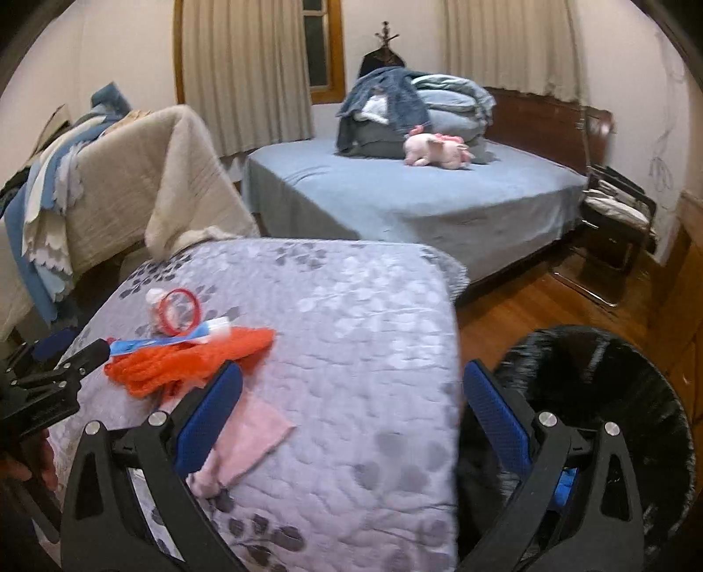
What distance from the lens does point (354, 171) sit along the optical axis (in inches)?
38.31

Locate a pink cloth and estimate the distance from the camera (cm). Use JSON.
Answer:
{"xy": [250, 435], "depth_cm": 19.4}

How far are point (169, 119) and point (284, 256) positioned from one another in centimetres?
39.2

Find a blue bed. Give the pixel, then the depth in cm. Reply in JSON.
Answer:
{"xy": [418, 193], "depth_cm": 73.2}

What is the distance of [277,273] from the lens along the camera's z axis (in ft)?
1.25

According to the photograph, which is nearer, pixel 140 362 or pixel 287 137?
pixel 140 362

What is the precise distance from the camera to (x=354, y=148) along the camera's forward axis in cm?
135.1

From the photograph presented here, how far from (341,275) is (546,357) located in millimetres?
274

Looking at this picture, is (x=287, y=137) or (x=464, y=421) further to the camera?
(x=287, y=137)

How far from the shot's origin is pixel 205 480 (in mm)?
139

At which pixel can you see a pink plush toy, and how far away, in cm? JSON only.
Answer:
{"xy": [434, 152], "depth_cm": 101.7}

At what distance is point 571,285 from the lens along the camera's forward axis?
1.08 m

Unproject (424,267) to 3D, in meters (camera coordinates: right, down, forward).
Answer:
(0.100, -0.030, 0.366)

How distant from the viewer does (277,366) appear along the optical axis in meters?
0.26

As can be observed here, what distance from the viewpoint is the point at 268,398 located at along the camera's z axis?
0.23 meters

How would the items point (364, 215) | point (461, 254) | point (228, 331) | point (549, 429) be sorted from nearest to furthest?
point (549, 429) → point (228, 331) → point (364, 215) → point (461, 254)

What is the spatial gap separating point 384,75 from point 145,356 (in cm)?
153.2

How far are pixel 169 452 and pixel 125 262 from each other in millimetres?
2167

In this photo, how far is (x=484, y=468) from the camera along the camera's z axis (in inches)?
5.60

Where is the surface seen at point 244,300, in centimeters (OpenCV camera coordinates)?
(-14.4, 1.5, 33.9)

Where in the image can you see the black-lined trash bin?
(615,396)
